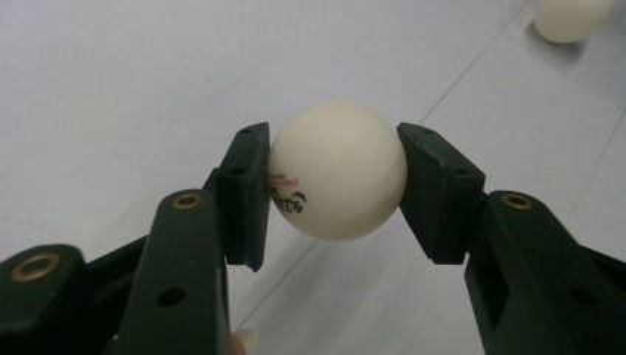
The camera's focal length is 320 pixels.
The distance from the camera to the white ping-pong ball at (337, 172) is 3.7 inches.
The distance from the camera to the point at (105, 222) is 5.6 inches.
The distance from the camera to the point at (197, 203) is 3.0 inches.
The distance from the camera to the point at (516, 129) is 7.4 inches.
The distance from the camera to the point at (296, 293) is 5.4 inches.
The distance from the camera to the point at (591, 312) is 2.0 inches.
